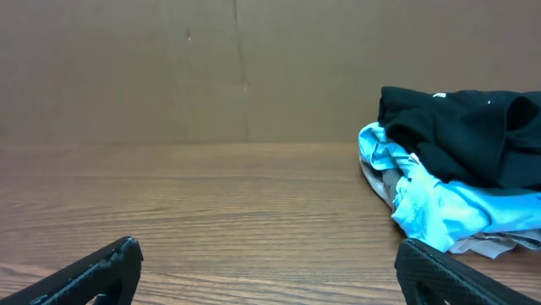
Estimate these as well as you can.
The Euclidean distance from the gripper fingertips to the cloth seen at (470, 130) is 31.7 centimeters.
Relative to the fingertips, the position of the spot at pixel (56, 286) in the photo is lower.
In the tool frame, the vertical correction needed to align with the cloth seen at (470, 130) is 3.5 centimeters down.
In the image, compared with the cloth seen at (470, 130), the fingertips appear lower.
